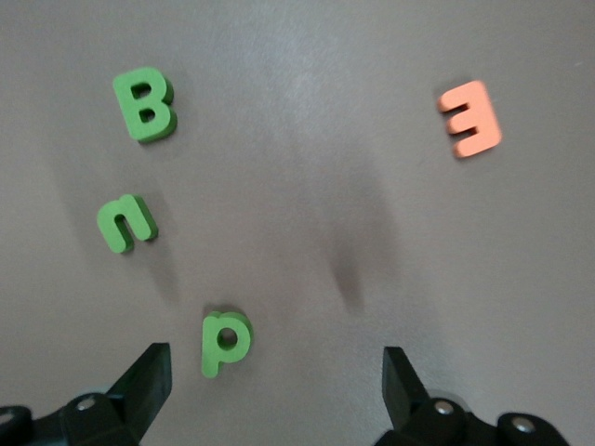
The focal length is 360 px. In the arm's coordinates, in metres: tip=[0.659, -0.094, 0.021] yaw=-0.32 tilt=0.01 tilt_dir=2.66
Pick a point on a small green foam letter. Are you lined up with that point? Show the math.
Small green foam letter: pixel (131, 208)
Going straight down, the gripper lands at: (281, 342)
Error right in the image ≈ -0.071 m
Error up in the image ≈ 0.071 m
Image right, in the arm's axes = (cos(yaw), sin(yaw)) = (cos(-0.32), sin(-0.32)) = (0.949, -0.315)
Image up, in the arm's axes = (-sin(yaw), cos(yaw)) = (0.315, 0.949)
Move = error right × image right + error up × image up = -0.071 × (0.949, -0.315) + 0.071 × (0.315, 0.949) = (-0.045, 0.090) m
New position = tip + move = (0.659, -0.094) + (-0.045, 0.090) = (0.614, -0.004) m
Distance to move = √((-0.045)² + 0.090²) = 0.101 m
Lined up (within 0.02 m)? 0.101 ≥ 0.02, so no
